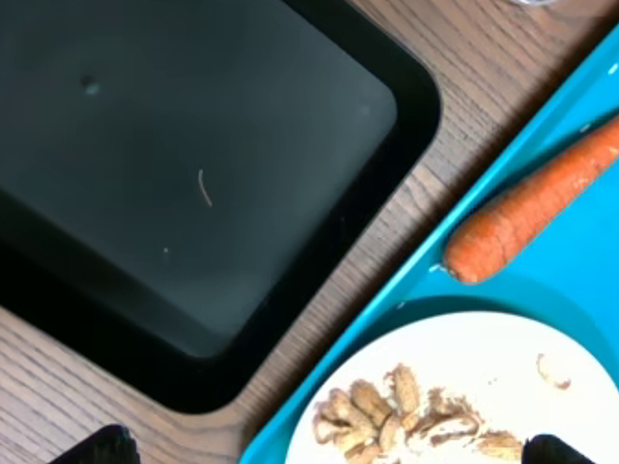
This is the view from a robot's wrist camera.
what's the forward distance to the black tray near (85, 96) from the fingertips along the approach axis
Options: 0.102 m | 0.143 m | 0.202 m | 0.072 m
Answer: 0.202 m
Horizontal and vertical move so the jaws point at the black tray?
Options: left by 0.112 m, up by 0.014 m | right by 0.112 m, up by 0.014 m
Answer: left by 0.112 m, up by 0.014 m
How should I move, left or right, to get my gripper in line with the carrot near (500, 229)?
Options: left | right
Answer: right
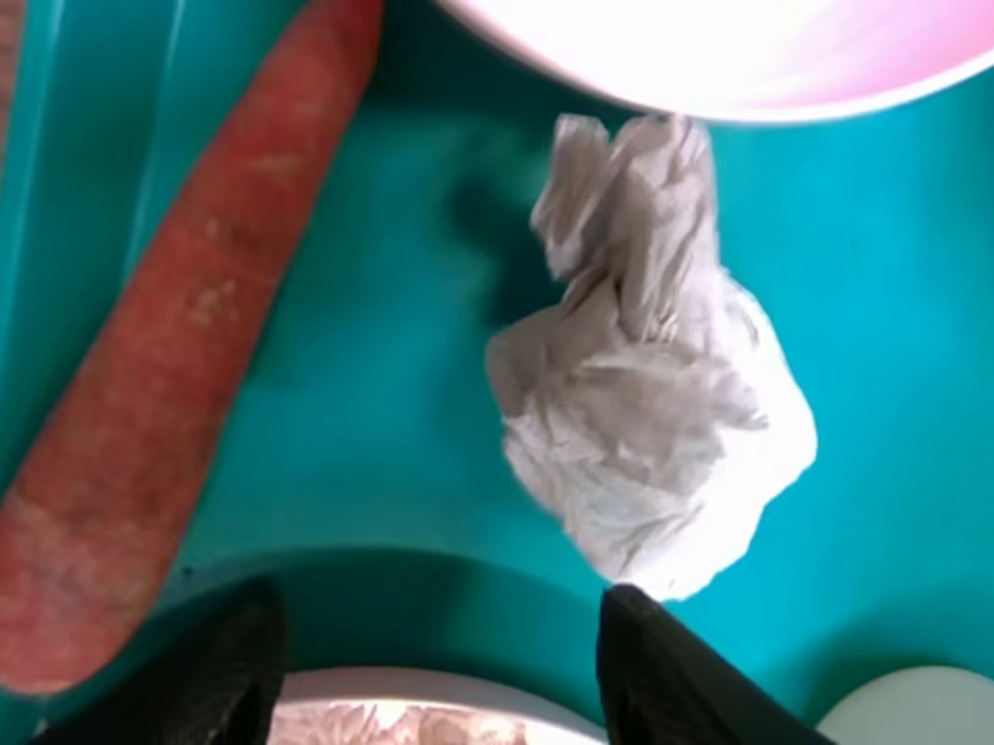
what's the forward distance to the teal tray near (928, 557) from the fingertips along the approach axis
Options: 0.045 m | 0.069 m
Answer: 0.045 m
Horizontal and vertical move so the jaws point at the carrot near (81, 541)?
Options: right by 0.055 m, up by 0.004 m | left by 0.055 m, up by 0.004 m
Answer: left by 0.055 m, up by 0.004 m
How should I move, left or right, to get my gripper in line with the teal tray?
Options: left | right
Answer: right
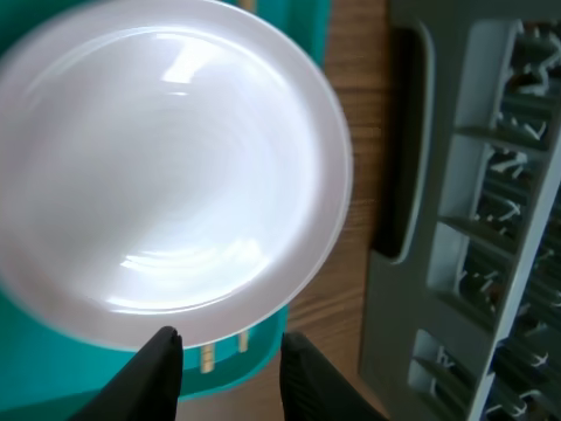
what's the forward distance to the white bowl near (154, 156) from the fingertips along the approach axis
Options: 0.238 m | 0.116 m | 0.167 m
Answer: 0.116 m
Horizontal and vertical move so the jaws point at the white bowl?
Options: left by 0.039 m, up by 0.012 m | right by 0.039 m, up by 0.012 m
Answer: left by 0.039 m, up by 0.012 m
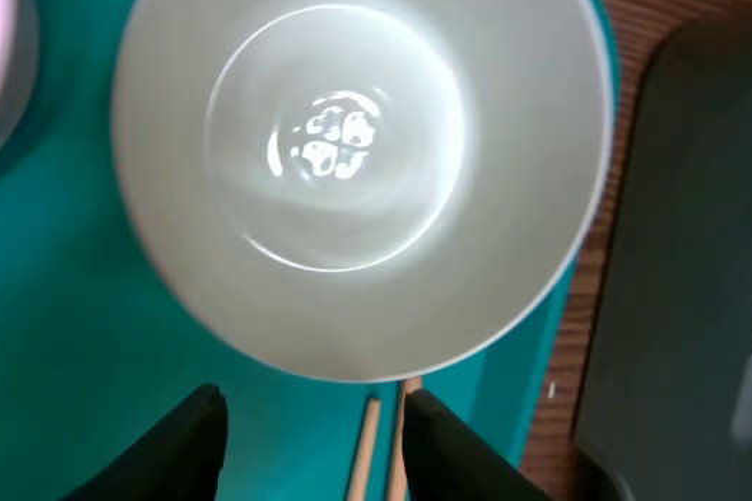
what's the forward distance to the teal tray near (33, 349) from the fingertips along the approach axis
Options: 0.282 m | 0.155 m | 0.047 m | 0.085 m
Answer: 0.047 m
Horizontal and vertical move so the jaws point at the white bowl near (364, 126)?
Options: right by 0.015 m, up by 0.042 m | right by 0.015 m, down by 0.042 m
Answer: right by 0.015 m, up by 0.042 m
